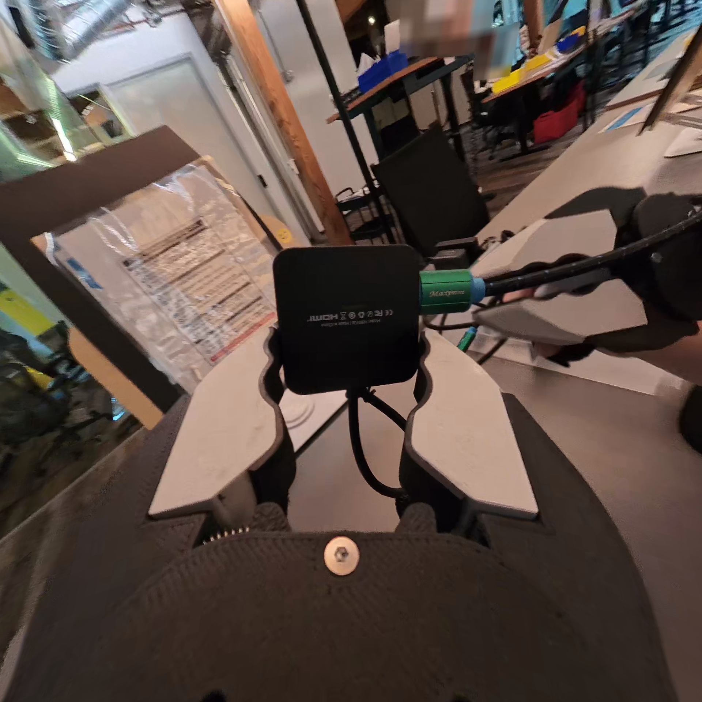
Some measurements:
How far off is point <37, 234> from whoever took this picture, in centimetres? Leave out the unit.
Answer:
37.7
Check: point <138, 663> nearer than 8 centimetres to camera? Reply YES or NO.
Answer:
YES
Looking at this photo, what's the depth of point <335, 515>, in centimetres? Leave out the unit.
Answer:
39.6
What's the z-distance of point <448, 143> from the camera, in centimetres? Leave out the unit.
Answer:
111.7
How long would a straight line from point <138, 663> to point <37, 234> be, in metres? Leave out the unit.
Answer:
0.538
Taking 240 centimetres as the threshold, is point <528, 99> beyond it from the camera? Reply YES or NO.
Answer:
YES
